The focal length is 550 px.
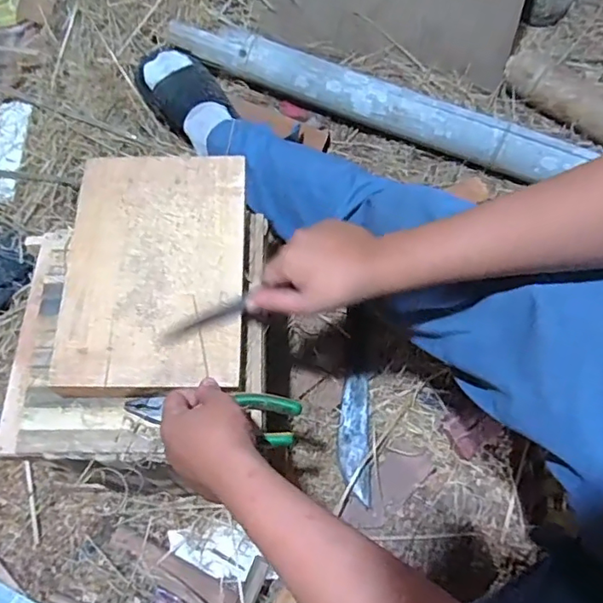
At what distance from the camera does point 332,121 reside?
1.036 metres

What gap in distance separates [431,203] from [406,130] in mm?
382

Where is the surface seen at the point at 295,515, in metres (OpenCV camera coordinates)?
(-0.005, 0.139, 0.355)

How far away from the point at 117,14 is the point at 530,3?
0.847 metres

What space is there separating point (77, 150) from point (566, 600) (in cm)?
94.0

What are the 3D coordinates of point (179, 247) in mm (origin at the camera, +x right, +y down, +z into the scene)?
(-136, -60, 595)

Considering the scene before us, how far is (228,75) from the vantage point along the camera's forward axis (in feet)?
3.393

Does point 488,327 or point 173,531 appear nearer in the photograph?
point 488,327

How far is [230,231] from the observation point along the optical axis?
0.605m

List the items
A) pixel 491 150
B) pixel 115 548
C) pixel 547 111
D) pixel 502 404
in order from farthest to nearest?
pixel 547 111, pixel 491 150, pixel 115 548, pixel 502 404

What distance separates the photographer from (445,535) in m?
0.732

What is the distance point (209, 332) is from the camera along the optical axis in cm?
54.8

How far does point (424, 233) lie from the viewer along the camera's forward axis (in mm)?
496

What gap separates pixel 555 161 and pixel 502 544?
599 mm

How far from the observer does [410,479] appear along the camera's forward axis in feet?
2.454

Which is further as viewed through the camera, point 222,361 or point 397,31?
point 397,31

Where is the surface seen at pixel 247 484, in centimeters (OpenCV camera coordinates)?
(-3.9, 12.7, 37.7)

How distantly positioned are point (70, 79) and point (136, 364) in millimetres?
715

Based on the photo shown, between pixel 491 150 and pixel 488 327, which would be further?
pixel 491 150

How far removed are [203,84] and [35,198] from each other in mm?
354

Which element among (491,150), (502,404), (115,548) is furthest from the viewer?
(491,150)

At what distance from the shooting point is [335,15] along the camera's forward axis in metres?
1.016

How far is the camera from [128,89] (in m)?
1.004
